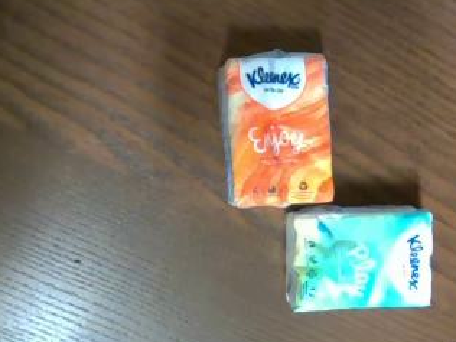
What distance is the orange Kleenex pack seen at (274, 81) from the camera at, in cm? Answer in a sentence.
The distance from the camera to the orange Kleenex pack seen at (274, 81) is 22.9cm.
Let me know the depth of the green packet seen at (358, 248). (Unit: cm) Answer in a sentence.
The camera is separated from the green packet seen at (358, 248) by 23.7cm.
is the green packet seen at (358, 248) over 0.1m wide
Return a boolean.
False
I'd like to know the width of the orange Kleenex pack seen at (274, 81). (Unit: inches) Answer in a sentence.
From the image, the width of the orange Kleenex pack seen at (274, 81) is estimated at 2.1in.
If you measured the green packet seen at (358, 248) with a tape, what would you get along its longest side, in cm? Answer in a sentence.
Physically, the green packet seen at (358, 248) is about 7.4cm in length.
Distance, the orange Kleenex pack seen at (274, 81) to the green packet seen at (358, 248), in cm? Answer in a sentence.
The segment joining the orange Kleenex pack seen at (274, 81) and the green packet seen at (358, 248) has a length of 9.4cm.
